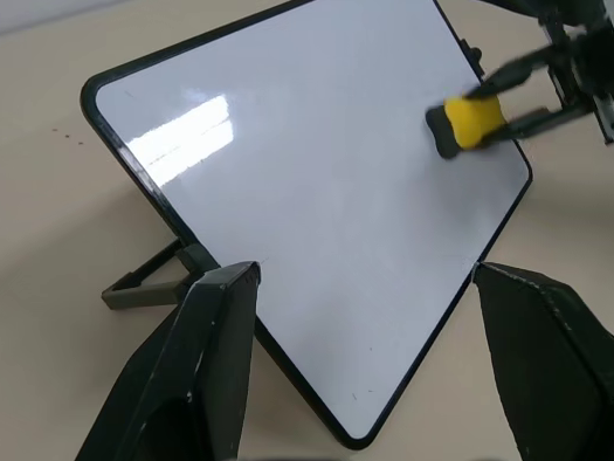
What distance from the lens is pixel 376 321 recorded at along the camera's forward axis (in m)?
0.231

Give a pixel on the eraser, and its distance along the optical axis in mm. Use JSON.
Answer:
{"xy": [470, 123], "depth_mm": 296}

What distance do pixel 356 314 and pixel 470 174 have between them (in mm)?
144

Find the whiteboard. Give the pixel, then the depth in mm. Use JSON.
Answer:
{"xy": [309, 190], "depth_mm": 229}

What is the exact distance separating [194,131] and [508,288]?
0.154 m

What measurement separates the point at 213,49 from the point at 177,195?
0.075m

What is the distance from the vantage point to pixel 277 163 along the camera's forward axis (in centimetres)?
22.2

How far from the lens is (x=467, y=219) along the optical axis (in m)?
0.294

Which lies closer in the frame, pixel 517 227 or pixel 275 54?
pixel 275 54

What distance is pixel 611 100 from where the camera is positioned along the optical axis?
26.9 centimetres

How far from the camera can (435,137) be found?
11.62 inches

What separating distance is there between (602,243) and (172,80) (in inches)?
11.63

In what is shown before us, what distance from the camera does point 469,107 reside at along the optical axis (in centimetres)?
29.7

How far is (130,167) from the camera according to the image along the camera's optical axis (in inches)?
7.21

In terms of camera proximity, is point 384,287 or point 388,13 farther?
point 388,13

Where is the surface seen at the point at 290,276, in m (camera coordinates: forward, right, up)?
(0.210, -0.007, -0.021)

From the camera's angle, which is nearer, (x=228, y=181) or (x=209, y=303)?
(x=209, y=303)

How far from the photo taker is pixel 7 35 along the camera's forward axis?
51.0 cm

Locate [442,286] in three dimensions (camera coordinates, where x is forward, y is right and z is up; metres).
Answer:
(0.265, 0.079, -0.033)
